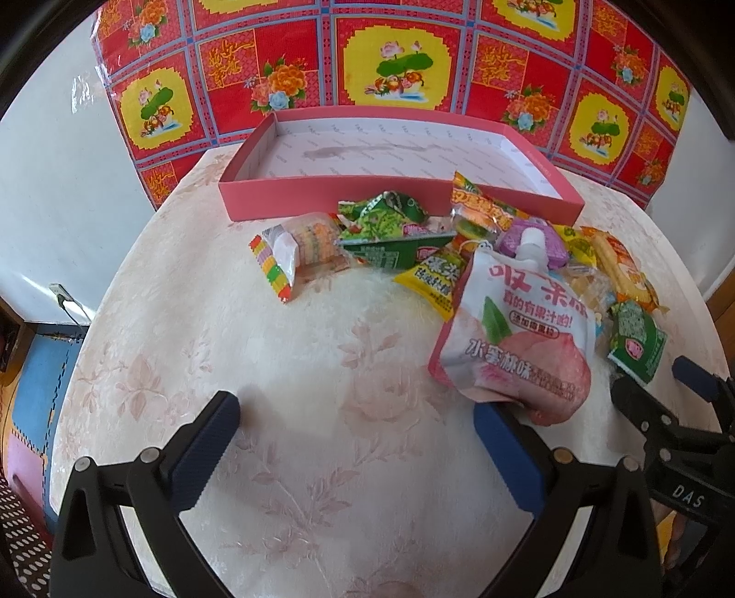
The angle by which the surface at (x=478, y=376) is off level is 57°.
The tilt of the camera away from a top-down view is 36°.
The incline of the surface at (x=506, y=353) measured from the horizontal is 12°.
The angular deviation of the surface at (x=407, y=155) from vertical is 90°.
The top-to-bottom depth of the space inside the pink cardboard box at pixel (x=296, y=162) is 0.03 m.
